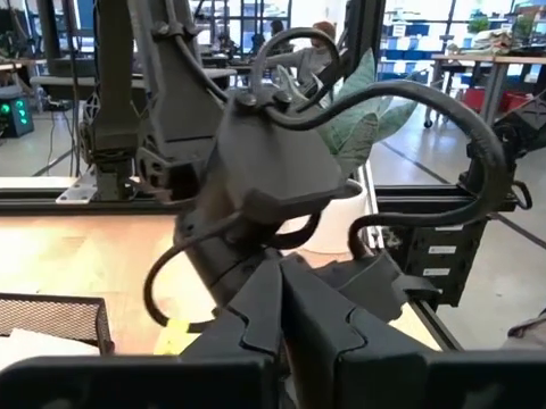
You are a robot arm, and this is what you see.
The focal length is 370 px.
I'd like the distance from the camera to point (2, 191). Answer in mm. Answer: 559mm
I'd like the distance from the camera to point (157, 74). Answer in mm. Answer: 265mm
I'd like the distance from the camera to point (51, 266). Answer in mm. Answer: 410mm
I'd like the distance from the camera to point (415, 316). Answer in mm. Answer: 369mm
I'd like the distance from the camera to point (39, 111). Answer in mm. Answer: 4570mm
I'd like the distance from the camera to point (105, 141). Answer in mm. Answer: 492mm
